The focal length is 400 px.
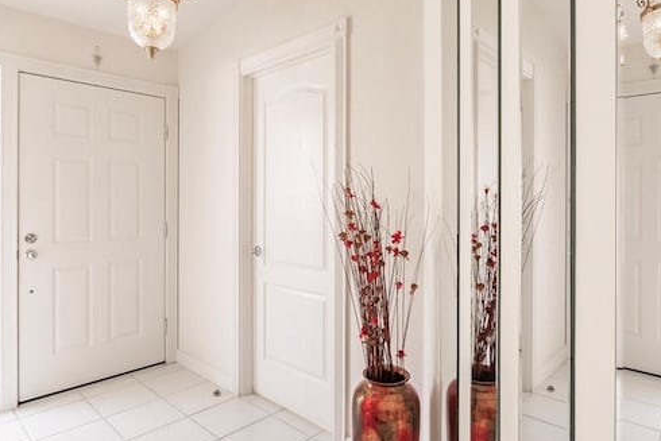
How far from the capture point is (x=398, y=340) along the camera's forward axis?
1.80 metres

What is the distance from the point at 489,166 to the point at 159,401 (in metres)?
2.65

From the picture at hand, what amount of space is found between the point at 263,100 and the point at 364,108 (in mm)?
955

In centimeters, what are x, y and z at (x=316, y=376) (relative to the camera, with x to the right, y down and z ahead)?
(-8, 89, 231)

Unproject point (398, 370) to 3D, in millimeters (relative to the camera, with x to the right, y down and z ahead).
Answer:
(274, 594, 1606)

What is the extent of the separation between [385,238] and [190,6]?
216cm

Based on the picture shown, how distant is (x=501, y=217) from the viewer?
3.14ft

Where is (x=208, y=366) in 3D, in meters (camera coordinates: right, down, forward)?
(-0.90, 1.08, 3.04)

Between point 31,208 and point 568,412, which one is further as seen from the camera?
point 31,208

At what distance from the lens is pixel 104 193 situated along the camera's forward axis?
3.02 meters

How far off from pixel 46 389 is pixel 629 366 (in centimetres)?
338

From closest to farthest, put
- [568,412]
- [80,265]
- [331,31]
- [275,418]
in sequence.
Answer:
1. [568,412]
2. [331,31]
3. [275,418]
4. [80,265]

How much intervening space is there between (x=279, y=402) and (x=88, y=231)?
6.06 ft

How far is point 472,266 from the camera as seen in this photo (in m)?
1.09

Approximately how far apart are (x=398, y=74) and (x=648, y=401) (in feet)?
4.86

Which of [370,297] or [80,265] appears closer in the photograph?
[370,297]

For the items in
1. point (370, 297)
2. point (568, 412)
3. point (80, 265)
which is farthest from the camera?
point (80, 265)

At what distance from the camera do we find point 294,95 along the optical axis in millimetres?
2366

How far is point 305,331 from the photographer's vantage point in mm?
2359

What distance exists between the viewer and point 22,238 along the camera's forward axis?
2.69 meters

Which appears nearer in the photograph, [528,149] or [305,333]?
[528,149]

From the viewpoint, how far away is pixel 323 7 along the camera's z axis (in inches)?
82.1

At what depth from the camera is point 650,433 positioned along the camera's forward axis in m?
0.57
